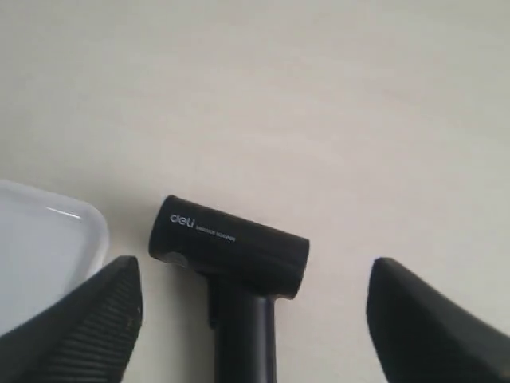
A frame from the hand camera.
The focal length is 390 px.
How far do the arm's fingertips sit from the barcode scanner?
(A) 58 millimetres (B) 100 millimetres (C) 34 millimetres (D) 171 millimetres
B
